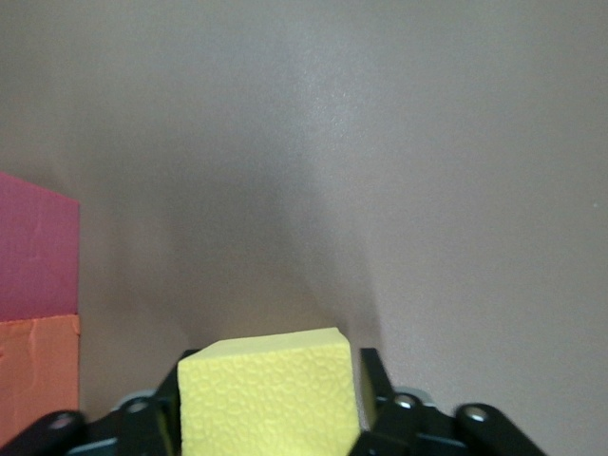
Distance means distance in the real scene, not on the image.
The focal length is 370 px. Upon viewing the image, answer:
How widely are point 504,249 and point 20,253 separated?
224 millimetres

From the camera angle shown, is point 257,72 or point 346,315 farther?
point 257,72

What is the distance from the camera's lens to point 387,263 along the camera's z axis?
0.617 ft

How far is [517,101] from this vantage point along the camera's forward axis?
0.20 m

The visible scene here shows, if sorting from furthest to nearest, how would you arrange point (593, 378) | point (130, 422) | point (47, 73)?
1. point (47, 73)
2. point (593, 378)
3. point (130, 422)

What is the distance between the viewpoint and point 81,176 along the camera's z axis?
0.20 meters

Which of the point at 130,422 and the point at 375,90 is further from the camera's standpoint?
the point at 375,90

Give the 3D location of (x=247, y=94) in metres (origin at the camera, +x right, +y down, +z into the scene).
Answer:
(-0.033, -0.076, 0.205)

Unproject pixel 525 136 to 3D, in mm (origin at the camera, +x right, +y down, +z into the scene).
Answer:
(121, -51, 201)

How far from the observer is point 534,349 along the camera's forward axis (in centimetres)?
18.0

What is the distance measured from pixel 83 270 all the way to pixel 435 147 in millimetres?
197

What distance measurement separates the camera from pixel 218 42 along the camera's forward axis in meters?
0.21

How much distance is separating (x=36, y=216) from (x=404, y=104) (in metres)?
0.19

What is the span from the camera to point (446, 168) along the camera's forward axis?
0.647 feet

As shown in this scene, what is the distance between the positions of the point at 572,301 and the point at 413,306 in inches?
3.19

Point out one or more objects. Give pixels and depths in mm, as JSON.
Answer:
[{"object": "yellow block", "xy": [269, 396], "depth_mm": 119}]

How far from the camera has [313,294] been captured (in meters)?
0.18

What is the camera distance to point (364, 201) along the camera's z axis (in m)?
0.19
